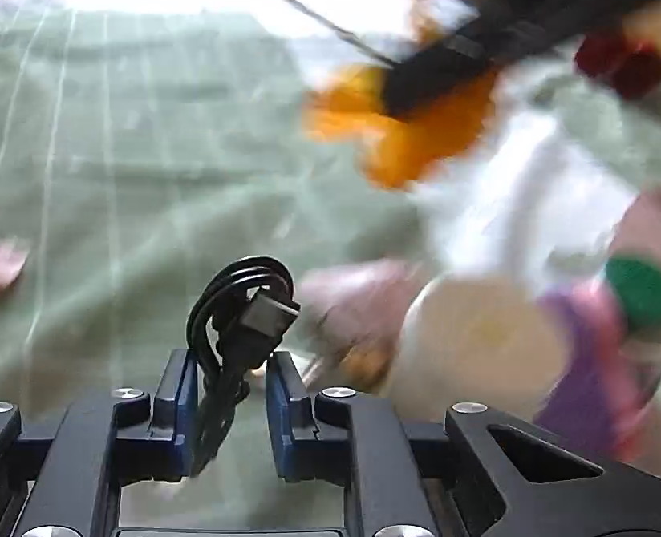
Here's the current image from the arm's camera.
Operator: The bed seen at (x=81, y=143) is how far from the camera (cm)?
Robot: approx. 49.1 cm
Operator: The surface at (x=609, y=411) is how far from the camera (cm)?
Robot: approx. 28.7 cm
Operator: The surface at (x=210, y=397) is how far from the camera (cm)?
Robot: approx. 13.4 cm
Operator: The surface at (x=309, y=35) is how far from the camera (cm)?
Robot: approx. 85.4 cm
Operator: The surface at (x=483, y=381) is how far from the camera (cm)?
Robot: approx. 23.4 cm
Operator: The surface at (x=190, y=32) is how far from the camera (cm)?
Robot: approx. 80.0 cm
